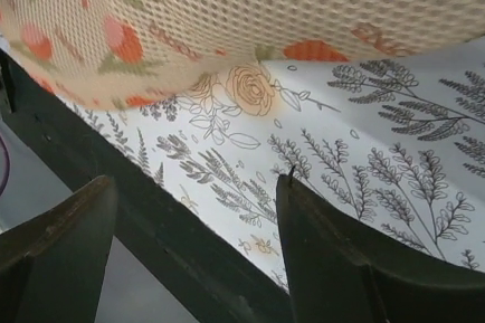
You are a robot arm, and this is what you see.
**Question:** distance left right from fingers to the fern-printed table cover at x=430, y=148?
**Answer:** right: 8.1 cm

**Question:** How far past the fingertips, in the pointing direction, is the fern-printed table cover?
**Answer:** roughly 1.0 cm

